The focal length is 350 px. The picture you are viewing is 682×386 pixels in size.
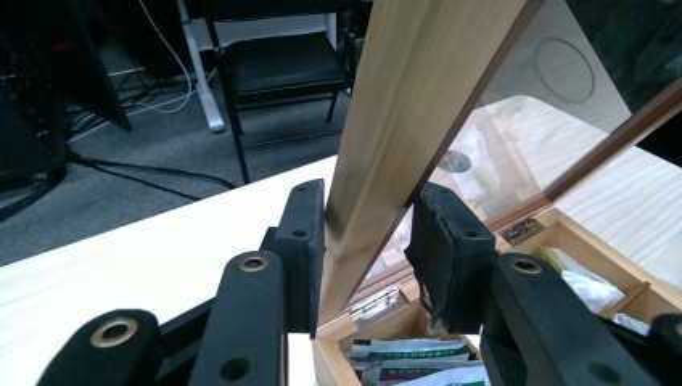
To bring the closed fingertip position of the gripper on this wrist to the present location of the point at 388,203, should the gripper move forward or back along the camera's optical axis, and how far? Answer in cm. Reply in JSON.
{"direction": "back", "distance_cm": 2.1}

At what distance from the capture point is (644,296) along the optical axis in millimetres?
241

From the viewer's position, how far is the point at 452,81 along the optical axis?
2.51 inches

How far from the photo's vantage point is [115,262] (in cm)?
33.9

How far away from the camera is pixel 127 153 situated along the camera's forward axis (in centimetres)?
151.9

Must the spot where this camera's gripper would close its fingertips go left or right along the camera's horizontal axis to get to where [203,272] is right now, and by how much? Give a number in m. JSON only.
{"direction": "left", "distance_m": 0.140}

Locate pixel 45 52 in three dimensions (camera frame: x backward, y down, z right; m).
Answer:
(-1.497, -0.608, -1.274)

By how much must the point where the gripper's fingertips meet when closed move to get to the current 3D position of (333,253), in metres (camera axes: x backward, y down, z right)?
(-0.006, 0.013, -0.012)

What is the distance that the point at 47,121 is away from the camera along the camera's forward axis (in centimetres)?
147.5

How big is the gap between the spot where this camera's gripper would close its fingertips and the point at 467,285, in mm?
42

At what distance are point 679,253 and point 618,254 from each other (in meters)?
0.160

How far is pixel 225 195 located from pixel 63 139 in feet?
4.890

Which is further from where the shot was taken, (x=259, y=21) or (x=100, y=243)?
(x=259, y=21)

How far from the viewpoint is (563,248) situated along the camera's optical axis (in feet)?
0.924

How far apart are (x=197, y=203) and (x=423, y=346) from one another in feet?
0.996

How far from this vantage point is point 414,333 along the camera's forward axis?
25.2 cm

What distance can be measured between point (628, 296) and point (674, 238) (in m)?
0.194

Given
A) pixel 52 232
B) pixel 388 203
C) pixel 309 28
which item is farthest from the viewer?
pixel 309 28

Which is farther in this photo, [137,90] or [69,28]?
[137,90]

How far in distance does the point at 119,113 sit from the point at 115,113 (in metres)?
0.032

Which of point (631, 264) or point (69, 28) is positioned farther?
point (69, 28)

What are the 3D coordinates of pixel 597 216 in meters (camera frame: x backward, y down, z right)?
(-0.383, 0.026, 0.284)

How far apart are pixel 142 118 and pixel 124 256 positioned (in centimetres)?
165.1

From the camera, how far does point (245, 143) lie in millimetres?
1564

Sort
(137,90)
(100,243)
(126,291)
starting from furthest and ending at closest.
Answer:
(137,90), (100,243), (126,291)

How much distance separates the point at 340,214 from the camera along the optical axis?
3.92 inches

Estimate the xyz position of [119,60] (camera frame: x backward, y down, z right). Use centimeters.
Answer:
(-190.1, -72.9, -121.4)
